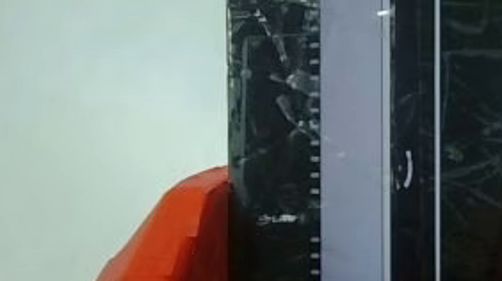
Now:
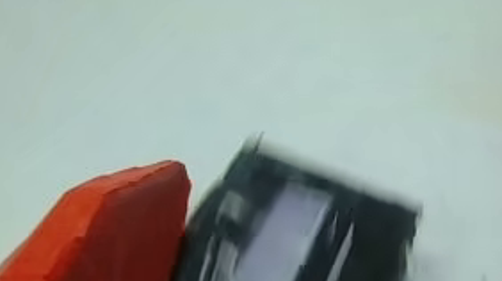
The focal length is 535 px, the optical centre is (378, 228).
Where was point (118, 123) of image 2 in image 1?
out of view
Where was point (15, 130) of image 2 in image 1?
out of view
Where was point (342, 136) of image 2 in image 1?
out of view
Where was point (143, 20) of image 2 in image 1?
out of view
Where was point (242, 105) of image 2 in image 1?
out of view
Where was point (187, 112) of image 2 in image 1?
out of view
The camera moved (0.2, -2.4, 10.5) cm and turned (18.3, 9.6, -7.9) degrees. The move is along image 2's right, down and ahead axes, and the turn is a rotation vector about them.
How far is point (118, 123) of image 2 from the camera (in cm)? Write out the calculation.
In image 1: out of view, so can't triangulate
Depth by eye ≈ 19.2 cm
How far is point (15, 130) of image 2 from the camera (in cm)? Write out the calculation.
In image 1: out of view, so can't triangulate
Depth by eye ≈ 17.7 cm
